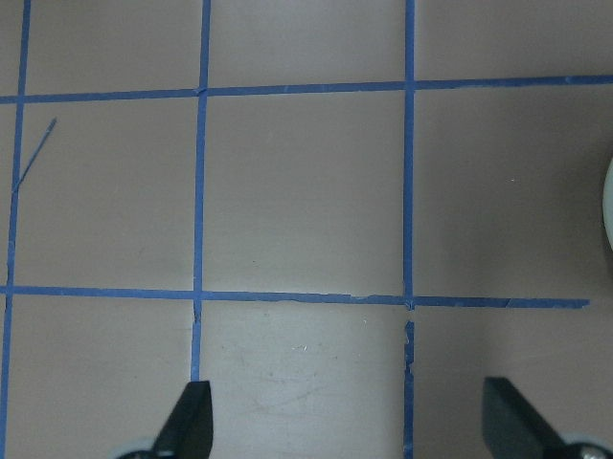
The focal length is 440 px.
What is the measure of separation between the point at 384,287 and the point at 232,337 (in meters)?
0.18

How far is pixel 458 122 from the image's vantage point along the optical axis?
485 millimetres

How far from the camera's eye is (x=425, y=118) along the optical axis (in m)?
0.49

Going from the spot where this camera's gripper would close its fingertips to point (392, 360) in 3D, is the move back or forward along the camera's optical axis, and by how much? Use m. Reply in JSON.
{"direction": "forward", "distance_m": 0.319}

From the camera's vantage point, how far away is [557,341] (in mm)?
459

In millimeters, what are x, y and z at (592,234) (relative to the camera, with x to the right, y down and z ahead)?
(294, 6, 461)

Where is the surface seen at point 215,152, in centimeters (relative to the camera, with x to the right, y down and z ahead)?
(-11.2, -8.9, 51.8)

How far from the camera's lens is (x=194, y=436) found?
0.12 metres

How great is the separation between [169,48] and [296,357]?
39.4 cm

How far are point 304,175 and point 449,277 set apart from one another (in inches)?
7.70

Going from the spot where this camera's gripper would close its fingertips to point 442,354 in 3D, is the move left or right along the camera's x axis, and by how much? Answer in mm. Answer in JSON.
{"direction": "right", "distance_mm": 128}

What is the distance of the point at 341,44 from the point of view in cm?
50.6

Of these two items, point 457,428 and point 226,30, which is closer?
point 457,428

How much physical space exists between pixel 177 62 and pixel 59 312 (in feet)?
1.09

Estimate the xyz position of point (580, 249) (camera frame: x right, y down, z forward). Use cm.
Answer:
(28.2, 2.1, 46.2)

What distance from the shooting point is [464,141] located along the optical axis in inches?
19.03

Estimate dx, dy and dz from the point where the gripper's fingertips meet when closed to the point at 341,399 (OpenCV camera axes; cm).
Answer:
(2.2, 12.8, 32.3)

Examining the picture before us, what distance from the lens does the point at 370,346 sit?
48.3 cm

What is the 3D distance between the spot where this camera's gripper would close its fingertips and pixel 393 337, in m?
0.34

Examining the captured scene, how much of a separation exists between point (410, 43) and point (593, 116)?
21.0cm

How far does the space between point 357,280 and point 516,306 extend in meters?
0.17

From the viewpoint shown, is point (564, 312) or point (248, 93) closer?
point (564, 312)

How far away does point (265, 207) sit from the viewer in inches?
19.95

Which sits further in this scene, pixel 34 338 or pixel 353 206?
pixel 34 338

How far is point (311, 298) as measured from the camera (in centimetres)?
49.4
